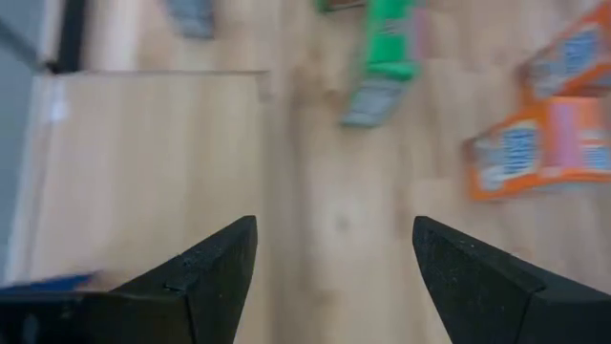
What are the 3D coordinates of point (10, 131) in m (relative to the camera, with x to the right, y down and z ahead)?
(-0.314, -0.046, 0.323)

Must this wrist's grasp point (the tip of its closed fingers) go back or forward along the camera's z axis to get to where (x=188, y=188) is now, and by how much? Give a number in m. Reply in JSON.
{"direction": "forward", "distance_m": 0.167}

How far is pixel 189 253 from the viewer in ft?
0.246

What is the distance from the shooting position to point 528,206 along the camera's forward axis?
0.355 meters

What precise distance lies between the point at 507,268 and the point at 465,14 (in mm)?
448

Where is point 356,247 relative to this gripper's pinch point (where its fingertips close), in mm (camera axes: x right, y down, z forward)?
(41, 58, 216)

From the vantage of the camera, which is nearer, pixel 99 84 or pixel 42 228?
pixel 42 228

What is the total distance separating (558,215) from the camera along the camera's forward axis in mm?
357

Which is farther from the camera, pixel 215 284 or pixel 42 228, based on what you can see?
pixel 42 228

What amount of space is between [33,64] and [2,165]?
11.7 centimetres

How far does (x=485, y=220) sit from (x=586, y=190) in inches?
5.53

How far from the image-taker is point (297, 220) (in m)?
0.325

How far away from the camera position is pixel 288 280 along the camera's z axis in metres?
0.310

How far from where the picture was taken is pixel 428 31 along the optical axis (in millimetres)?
397

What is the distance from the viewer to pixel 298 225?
32.4cm

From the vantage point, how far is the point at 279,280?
309mm

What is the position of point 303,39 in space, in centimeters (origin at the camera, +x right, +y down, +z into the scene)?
(-0.6, -16.5, 37.5)

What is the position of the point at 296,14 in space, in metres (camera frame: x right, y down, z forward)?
(-0.015, -0.199, 0.382)

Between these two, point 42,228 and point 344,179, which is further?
point 344,179

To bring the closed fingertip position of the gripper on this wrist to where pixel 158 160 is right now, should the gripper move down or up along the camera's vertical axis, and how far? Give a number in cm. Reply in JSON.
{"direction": "up", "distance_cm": 3.3}

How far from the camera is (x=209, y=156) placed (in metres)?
0.285

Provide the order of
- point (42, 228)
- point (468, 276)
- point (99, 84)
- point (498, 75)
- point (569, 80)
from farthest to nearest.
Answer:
point (498, 75) > point (569, 80) > point (99, 84) > point (42, 228) > point (468, 276)

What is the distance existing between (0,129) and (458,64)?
52.5 centimetres

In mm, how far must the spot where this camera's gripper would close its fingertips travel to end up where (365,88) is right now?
190

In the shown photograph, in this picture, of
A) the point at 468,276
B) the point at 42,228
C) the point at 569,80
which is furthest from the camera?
the point at 569,80

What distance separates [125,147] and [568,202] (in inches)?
19.08
